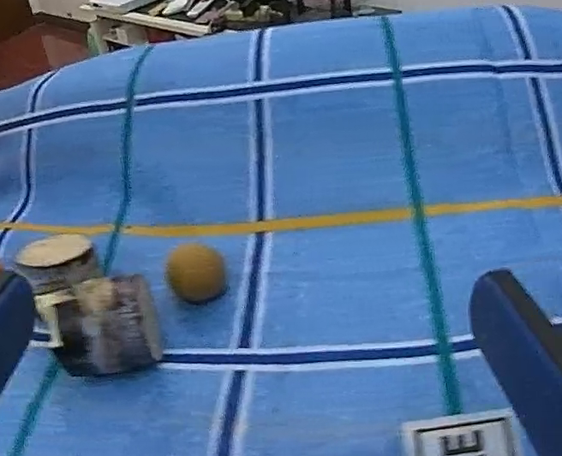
[request] Tell me if the point at x=469, y=451 is farther away than the point at x=144, y=430.
A) No
B) Yes
[reply] A
[request] Tell me the distance from the viewpoint to the point at x=511, y=212.
A) 500 millimetres
B) 239 millimetres
[reply] B
[request] Under 620 millimetres from the camera, the point at x=156, y=224?
A) Yes
B) No
[reply] A
[request] If I drew a straight line from the point at x=144, y=430 to the point at x=156, y=224, how long would it be?
A) 124 millimetres
B) 218 millimetres
C) 40 millimetres
D) 70 millimetres
[reply] A
[request] I want to know how far the point at x=31, y=65 is from the camera.
A) 1863 millimetres
B) 3128 millimetres
[reply] B
